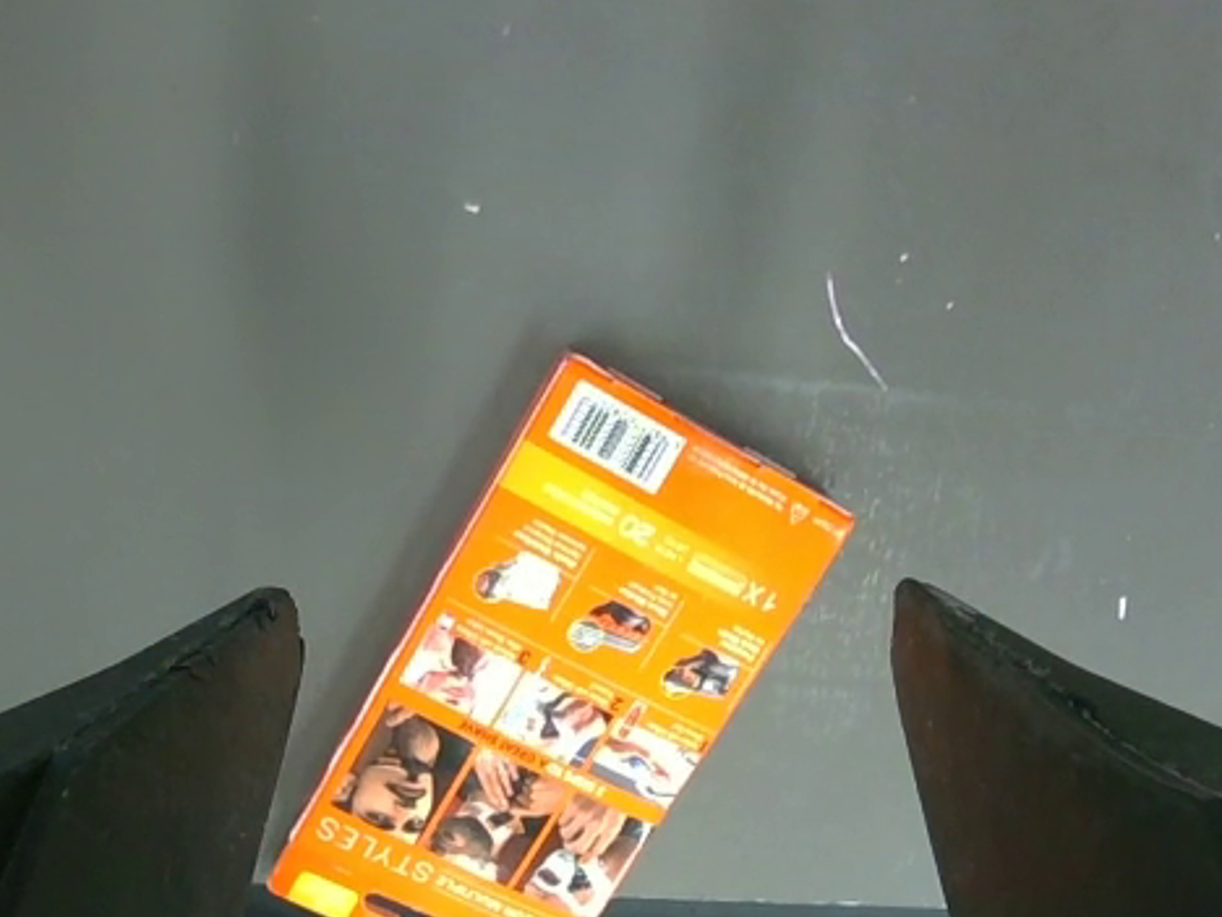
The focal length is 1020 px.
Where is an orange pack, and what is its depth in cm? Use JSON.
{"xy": [638, 557], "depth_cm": 29.7}
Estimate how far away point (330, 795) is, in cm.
30.9
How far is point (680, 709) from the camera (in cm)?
31.0
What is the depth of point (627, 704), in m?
0.308
